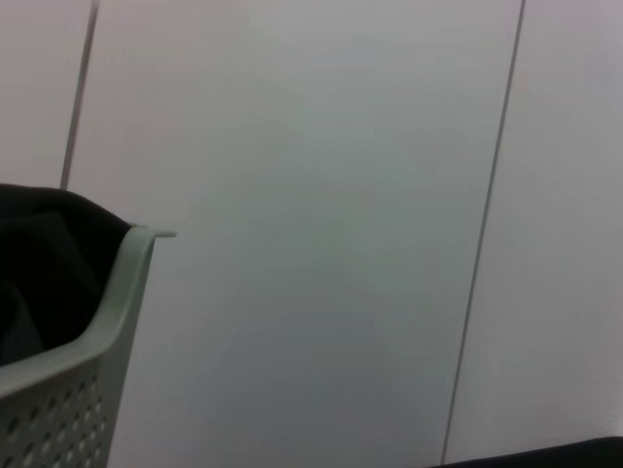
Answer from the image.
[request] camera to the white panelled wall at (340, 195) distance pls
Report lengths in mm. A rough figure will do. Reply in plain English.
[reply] Somewhere near 495 mm.
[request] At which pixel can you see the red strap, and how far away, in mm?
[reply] The camera can't see the red strap from here.
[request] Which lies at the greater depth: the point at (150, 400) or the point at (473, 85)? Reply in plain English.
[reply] The point at (473, 85), it's more distant.
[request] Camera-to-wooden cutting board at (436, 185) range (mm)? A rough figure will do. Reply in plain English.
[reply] I don't see the wooden cutting board anywhere in the frame.
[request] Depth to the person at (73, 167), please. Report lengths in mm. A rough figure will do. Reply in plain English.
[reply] I can't find the person in this picture.
